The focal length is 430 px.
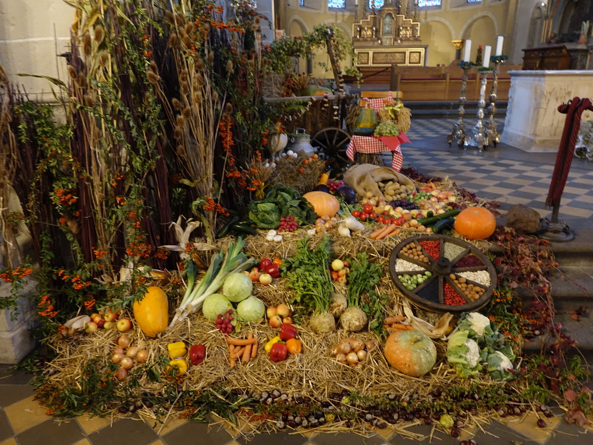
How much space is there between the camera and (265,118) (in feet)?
14.5

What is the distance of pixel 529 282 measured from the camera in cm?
320

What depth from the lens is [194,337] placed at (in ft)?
9.73

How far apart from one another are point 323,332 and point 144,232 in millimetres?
1466

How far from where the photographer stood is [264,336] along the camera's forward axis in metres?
2.97

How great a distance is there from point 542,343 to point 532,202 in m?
2.29

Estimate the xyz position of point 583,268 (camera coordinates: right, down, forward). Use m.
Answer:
(2.37, 0.38, 3.57)

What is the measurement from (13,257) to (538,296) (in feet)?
12.2

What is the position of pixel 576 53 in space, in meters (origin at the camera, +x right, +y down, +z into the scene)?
(5.73, -3.46, 8.85)

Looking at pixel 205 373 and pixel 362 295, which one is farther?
pixel 362 295

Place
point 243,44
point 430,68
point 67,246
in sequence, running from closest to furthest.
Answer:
point 67,246 → point 243,44 → point 430,68

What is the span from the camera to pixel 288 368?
2.74m

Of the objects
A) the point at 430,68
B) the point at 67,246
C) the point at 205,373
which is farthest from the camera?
the point at 430,68

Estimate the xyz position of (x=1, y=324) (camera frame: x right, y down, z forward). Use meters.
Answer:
(-1.96, 0.68, 2.88)

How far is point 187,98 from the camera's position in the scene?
310 centimetres

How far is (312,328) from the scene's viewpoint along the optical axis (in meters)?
3.03

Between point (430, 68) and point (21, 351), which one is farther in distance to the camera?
point (430, 68)

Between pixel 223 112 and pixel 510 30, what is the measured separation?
2140 cm

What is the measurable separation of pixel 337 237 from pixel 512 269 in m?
1.36

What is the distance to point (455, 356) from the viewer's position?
8.91ft

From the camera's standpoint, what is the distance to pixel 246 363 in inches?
110

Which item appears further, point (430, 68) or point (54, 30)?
point (430, 68)

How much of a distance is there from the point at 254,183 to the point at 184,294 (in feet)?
3.95
